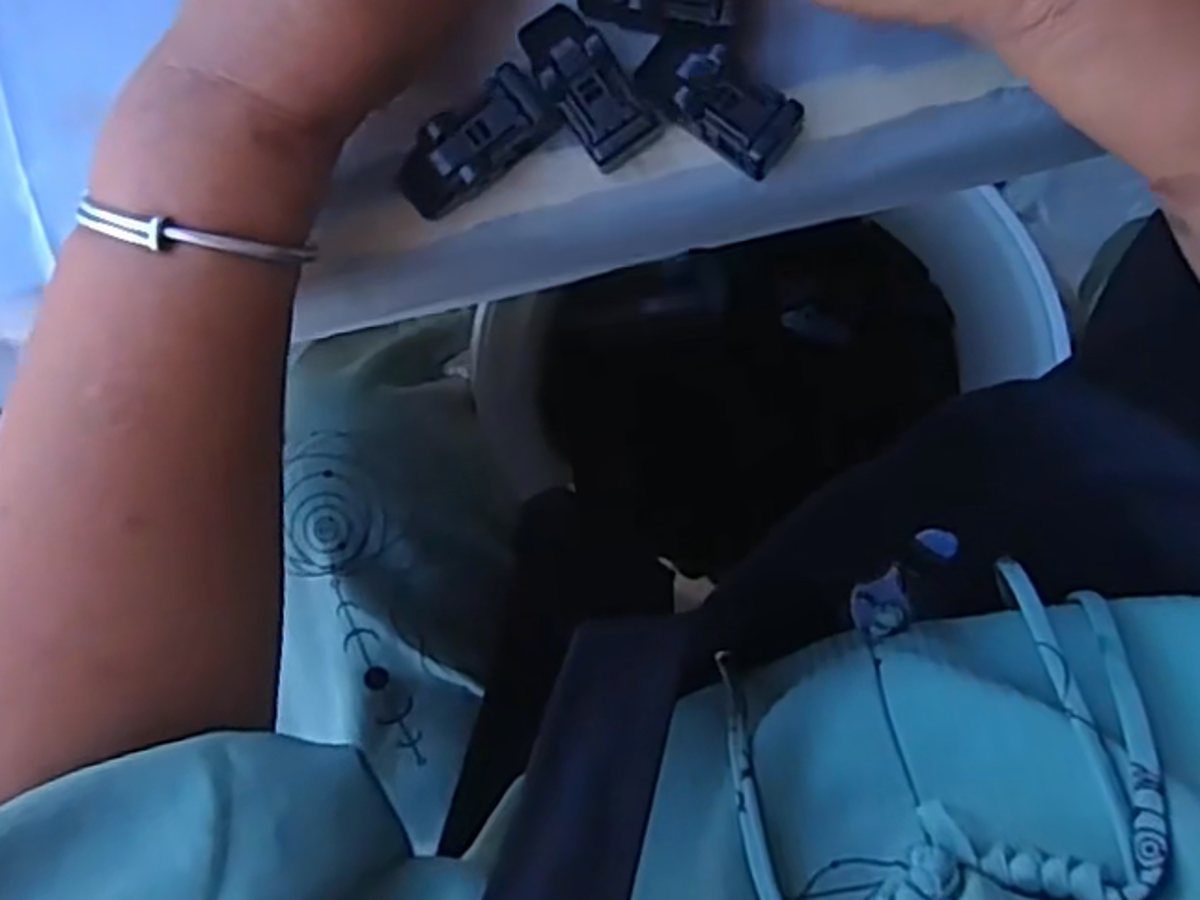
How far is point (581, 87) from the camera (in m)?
0.304
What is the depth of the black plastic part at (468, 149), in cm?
31.5
